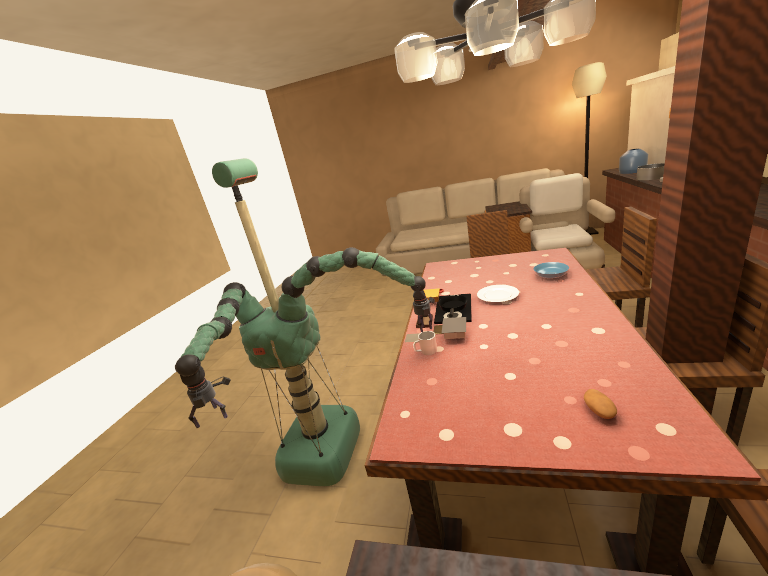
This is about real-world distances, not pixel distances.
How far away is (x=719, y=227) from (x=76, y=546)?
3784 mm

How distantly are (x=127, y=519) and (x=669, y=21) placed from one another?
23.979 ft

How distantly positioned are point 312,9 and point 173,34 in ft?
3.912

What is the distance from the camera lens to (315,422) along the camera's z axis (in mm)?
2155

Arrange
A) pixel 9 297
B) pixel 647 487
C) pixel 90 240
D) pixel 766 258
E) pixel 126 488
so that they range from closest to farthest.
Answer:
pixel 647 487 < pixel 766 258 < pixel 126 488 < pixel 9 297 < pixel 90 240

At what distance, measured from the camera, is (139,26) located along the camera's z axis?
8.688 ft

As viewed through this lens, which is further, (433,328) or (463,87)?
(463,87)

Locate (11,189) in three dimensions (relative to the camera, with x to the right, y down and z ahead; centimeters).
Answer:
(-435.7, -115.2, 402.3)

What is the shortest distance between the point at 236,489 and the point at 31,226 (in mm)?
4381

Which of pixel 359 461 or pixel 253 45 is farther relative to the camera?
pixel 253 45

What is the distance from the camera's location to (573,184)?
4.130 meters

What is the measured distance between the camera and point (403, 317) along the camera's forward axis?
3901mm

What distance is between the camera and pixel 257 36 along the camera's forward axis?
3321 mm

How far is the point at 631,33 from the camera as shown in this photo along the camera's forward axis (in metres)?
4.385

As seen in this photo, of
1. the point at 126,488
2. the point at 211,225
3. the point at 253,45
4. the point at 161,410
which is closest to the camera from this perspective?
the point at 126,488

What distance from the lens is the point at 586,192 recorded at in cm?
422.3

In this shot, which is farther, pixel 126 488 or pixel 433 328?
pixel 126 488

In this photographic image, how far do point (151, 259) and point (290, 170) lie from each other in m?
2.737

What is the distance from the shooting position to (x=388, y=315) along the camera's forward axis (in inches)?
158.25

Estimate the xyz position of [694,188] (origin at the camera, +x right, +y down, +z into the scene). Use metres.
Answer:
(1.324, -0.424, 1.467)

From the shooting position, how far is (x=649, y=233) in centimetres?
239.8

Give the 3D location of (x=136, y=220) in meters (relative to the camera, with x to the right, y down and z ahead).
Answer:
(-3.942, -1.075, 5.478)

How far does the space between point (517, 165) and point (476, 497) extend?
4.817 meters
